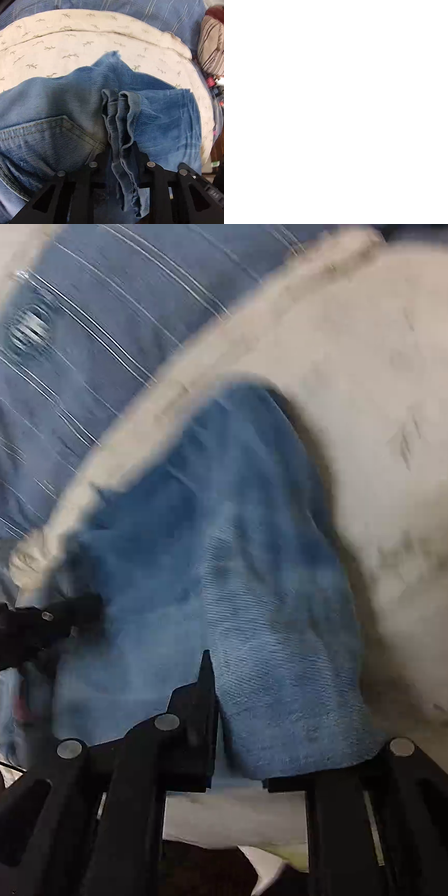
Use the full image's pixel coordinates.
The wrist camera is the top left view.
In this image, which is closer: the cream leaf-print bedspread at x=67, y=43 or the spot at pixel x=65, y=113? the spot at pixel x=65, y=113
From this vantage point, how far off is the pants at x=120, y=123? roughly 10.7 cm
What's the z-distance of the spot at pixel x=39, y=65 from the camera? roughly 11.9 cm
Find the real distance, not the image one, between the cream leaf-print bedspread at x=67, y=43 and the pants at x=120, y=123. roughly 16.7 cm
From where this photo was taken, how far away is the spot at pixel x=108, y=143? roughly 11.8 cm
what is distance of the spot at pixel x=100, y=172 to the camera roughly 6.9 cm
